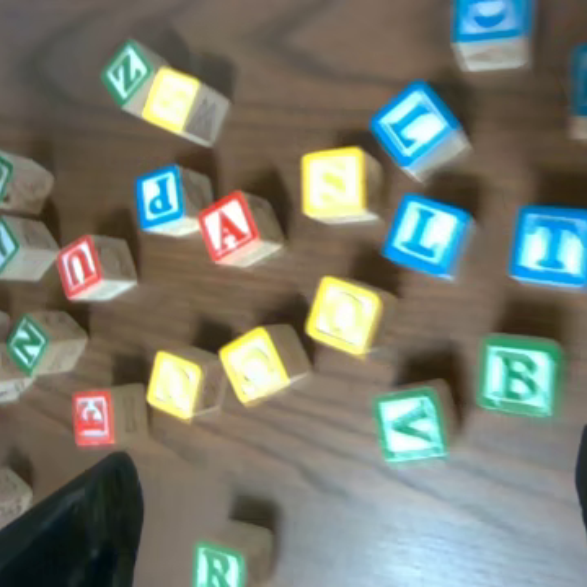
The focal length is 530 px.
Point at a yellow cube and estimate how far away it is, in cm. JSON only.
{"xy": [339, 170], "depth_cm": 24.8}
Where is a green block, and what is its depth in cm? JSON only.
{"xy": [520, 366], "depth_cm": 21.5}
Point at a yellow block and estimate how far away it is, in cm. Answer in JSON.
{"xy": [176, 87], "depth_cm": 28.6}
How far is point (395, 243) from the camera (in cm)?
23.6
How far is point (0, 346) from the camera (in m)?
0.353
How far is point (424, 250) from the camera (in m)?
0.231
